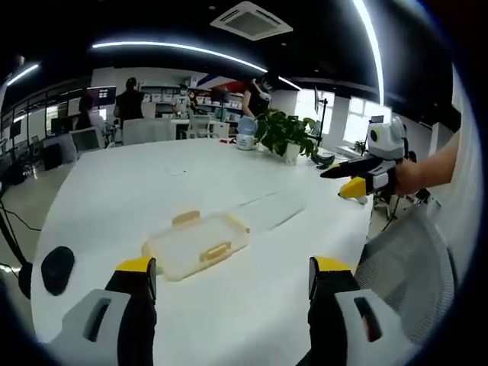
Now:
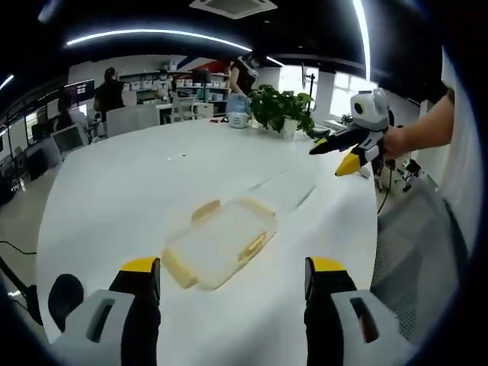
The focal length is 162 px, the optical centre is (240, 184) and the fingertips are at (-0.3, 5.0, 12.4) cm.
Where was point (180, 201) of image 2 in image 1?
[169, 209]
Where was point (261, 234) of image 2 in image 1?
[225, 243]
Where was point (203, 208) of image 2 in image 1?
[183, 216]
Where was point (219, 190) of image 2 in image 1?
[206, 204]
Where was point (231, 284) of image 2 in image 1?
[192, 279]
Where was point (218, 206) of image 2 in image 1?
[197, 216]
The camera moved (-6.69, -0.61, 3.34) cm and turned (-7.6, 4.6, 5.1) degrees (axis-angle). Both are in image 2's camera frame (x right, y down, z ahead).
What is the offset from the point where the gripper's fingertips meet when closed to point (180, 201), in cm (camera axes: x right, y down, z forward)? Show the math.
Match in image 1: (169, 209)
Lens distortion: too large to triangulate
Depth ≈ 30.9 cm
Right of the camera ≈ -12.1 cm
Down from the camera ≈ 3.5 cm
From the fingertips = (right, down, depth) - fingertips = (-12.1, 3.5, 30.9) - (-0.3, 5.0, 12.4) = (-11.8, -1.5, 18.5) cm
Is that point where the fingertips would close? no
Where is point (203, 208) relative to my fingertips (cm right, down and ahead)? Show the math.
Match in image 1: (183, 216)
Lens distortion: too large to triangulate
Depth ≈ 25.3 cm
Right of the camera ≈ -5.8 cm
Down from the camera ≈ 3.9 cm
From the fingertips = (right, down, depth) - fingertips = (-5.8, 3.9, 25.3) - (-0.3, 5.0, 12.4) = (-5.5, -1.1, 12.9) cm
Is that point where the fingertips would close? no
